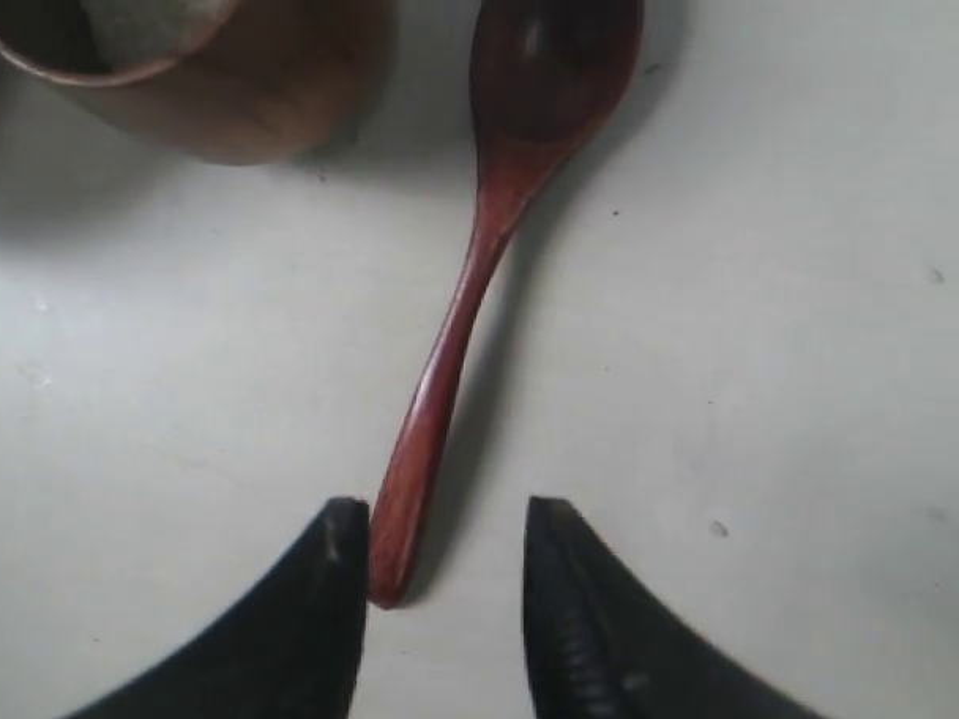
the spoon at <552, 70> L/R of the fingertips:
right
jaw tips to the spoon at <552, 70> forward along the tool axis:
0.099m
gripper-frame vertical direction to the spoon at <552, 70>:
up
